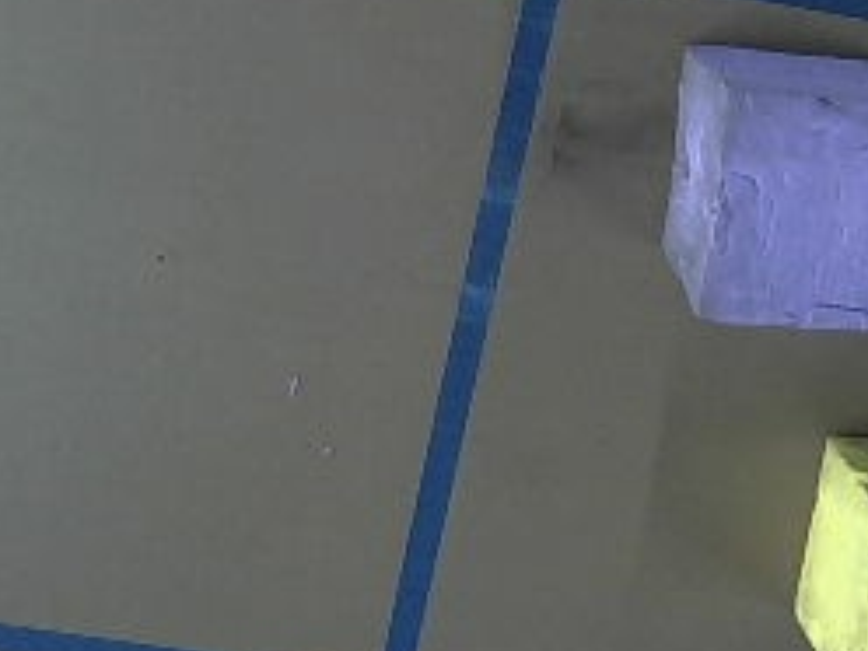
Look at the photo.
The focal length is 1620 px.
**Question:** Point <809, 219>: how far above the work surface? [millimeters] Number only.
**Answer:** 58

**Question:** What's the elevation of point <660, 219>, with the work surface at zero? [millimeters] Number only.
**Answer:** 0

